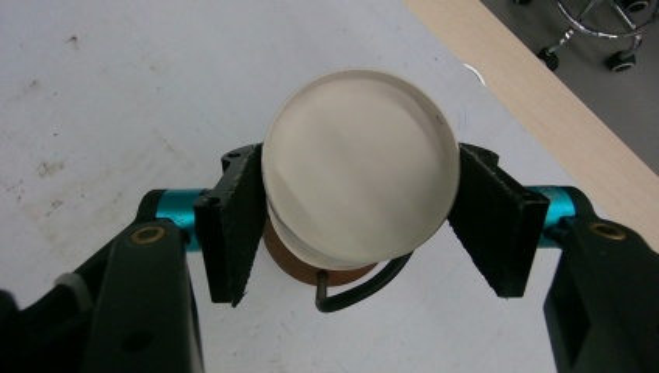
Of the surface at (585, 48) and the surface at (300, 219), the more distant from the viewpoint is the surface at (585, 48).
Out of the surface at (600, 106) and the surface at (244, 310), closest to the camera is the surface at (244, 310).
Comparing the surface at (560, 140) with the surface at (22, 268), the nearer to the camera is the surface at (22, 268).
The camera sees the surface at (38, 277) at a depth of 26.7 centimeters.
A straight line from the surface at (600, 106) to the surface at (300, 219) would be 122.4 centimeters long.
